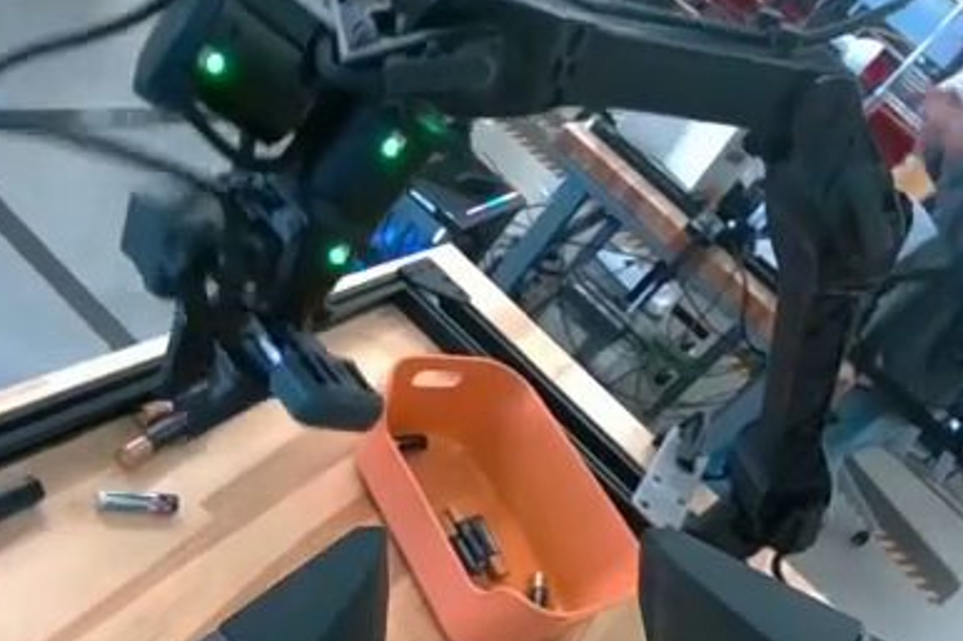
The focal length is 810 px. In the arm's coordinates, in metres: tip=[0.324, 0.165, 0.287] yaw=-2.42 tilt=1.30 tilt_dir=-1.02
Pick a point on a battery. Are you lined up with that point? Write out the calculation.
Battery: at (116, 500)
Going straight down, the gripper lands: below the image
Gap right in the image: about -0.052 m
Gap up in the image: about 0.243 m
Image right, in the arm's axes = (cos(yaw), sin(yaw)) = (cos(-2.42), sin(-2.42)) = (-0.751, -0.661)
Image up, in the arm's axes = (-sin(yaw), cos(yaw)) = (0.661, -0.751)
Move = gap right * image right + gap up * image up = -0.052 * (-0.751, -0.661) + 0.243 * (0.661, -0.751) = (0.200, -0.148) m
New position = tip + move = (0.324, 0.165) + (0.200, -0.148) = (0.524, 0.017) m
Length of the move = sqrt(0.200^2 + (-0.148)^2) = 0.249 m
Lined up (within 0.02 m)? 0.249 >= 0.02, so no
